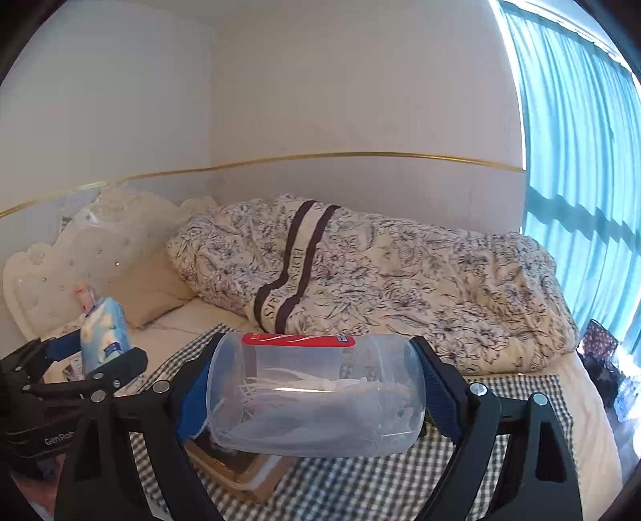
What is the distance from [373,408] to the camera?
0.08 m

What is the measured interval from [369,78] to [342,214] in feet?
2.80

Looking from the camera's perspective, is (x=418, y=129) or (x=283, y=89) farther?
(x=283, y=89)

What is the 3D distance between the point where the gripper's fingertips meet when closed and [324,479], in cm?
37.0

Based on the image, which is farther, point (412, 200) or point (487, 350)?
point (412, 200)

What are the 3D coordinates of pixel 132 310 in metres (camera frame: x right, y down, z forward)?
(-0.700, 0.154, 0.720)

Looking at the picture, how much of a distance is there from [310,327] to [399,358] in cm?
57.4

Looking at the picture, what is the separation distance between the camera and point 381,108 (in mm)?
1097

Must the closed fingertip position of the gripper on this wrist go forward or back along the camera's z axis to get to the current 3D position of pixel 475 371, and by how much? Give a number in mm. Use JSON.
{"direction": "forward", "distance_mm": 359}

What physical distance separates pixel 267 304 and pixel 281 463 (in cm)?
47.8

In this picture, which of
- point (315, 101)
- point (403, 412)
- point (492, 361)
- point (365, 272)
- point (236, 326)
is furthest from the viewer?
point (315, 101)

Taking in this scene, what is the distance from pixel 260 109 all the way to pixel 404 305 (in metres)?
1.49

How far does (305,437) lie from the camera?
80 millimetres

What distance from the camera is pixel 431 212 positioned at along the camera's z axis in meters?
1.18

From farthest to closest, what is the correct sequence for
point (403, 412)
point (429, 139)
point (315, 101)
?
point (315, 101) > point (429, 139) > point (403, 412)

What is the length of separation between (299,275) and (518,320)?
741 millimetres

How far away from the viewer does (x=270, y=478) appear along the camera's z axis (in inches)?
9.98

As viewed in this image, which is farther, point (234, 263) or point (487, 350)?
point (234, 263)

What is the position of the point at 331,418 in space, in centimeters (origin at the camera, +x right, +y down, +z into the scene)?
(0.4, 5.7, 8.2)

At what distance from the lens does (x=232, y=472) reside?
0.687ft

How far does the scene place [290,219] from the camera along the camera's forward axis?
95.7 cm

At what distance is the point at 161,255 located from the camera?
998 mm

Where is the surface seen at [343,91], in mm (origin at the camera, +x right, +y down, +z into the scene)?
(132, -1007, 1137)

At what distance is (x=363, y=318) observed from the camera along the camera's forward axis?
2.197ft

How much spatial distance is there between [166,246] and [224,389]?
1146 millimetres

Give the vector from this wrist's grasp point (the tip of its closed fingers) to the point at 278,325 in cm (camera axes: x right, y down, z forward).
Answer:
(-12.0, 12.2, 55.4)

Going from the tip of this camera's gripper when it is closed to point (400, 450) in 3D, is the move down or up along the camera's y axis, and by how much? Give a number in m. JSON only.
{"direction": "down", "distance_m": 0.040}
